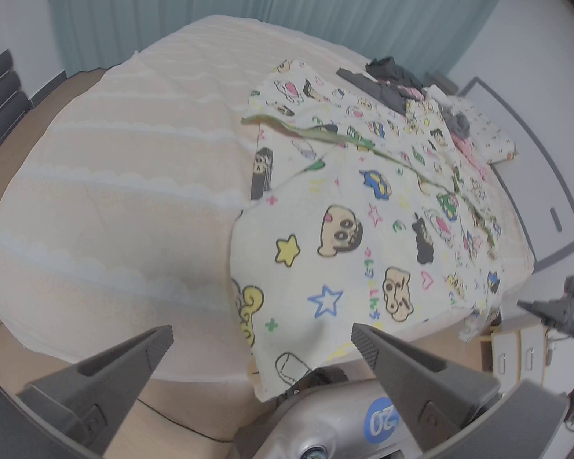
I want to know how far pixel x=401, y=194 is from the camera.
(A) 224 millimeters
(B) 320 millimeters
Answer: (A)
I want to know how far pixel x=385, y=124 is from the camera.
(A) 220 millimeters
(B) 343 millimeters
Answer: (B)
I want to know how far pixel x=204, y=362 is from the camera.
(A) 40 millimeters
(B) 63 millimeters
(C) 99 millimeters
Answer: (C)
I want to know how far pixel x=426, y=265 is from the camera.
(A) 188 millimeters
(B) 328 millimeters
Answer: (A)
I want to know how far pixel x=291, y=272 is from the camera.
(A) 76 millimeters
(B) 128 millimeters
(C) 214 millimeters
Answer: (B)
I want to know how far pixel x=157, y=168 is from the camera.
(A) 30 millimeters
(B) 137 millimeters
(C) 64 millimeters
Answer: (B)
